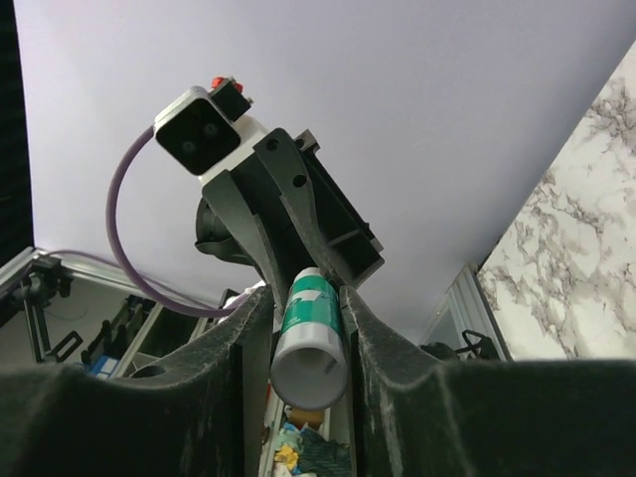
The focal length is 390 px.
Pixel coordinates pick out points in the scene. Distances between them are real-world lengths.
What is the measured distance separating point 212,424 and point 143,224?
83.2cm

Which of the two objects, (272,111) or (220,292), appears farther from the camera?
(220,292)

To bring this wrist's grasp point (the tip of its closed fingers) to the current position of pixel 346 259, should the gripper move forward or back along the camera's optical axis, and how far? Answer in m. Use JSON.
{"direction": "forward", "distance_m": 0.068}

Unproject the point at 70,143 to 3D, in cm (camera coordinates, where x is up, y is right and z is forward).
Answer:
(18.8, -48.4, 74.2)

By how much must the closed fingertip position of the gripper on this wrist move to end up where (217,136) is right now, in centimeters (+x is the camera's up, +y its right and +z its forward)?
(8.7, -6.1, 10.2)

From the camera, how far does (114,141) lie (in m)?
0.733

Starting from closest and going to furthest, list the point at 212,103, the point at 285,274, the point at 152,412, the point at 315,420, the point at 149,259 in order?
the point at 152,412, the point at 285,274, the point at 212,103, the point at 149,259, the point at 315,420

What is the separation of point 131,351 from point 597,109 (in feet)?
8.071

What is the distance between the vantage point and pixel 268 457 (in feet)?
7.022

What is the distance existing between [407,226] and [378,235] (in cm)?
6.3

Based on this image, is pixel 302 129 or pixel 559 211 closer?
pixel 559 211

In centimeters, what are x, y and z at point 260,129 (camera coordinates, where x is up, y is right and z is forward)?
(7.5, -4.1, 26.2)

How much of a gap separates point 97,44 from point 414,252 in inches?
27.37

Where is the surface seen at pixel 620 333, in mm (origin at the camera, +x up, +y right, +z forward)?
(-104, 337, 433)

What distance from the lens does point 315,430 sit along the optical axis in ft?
7.749

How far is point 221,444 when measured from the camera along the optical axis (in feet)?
0.227

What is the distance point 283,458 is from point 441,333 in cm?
170.3

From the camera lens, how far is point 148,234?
2.707ft

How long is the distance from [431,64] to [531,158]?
0.249 m

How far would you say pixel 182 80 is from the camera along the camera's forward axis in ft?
2.175

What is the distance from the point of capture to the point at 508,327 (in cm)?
63.0

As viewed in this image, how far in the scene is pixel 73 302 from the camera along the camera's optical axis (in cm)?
270.0

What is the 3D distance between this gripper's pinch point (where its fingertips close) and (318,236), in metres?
0.037

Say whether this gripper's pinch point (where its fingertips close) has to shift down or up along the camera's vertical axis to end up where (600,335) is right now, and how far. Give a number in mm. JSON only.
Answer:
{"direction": "down", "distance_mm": 92}

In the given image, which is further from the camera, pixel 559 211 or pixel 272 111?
pixel 272 111

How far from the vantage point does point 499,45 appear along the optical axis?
1.967 ft

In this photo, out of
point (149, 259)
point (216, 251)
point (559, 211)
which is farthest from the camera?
point (149, 259)
